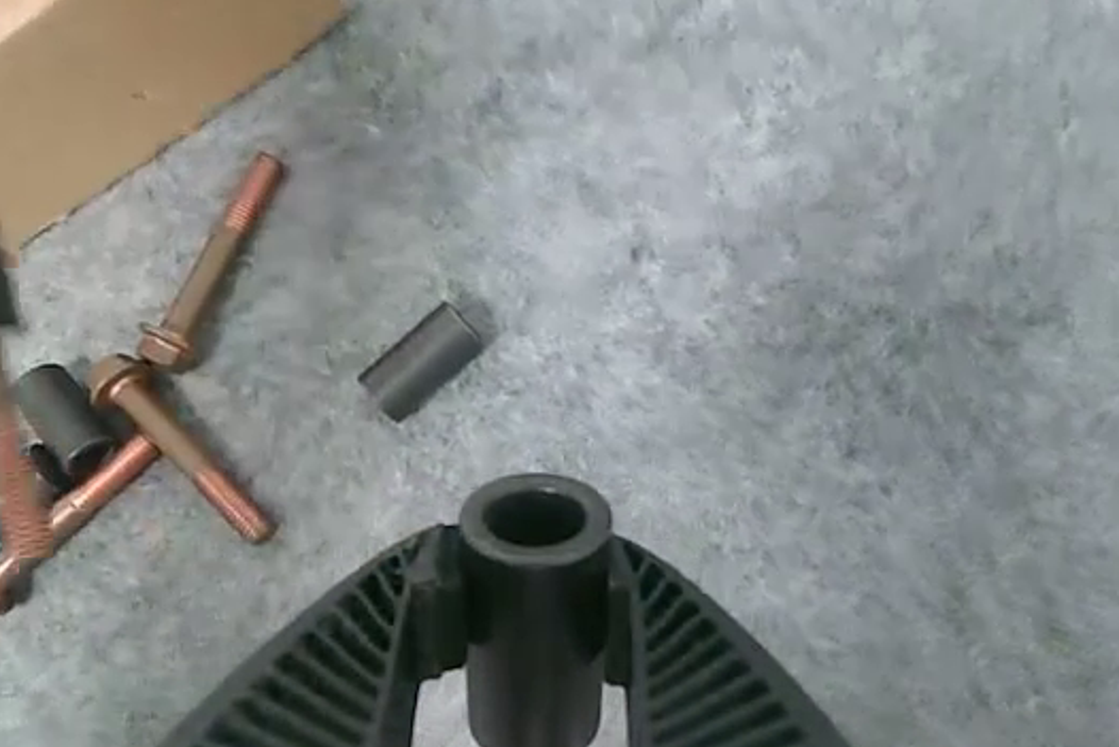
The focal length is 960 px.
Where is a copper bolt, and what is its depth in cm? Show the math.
Pixel: (169, 341)
Endpoints: (157, 365), (258, 154)
Span in pixels = sqrt((258 - 157)^2 + (365 - 154)^2) = 234 px
Real span: about 7.4 cm
Depth = focal length * real span / span in pixels = 960 * 7.4 / 234 = 30.4 cm
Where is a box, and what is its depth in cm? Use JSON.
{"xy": [79, 69], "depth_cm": 27.5}
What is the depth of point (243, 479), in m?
0.289
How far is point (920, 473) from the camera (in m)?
0.251
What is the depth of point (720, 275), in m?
0.274
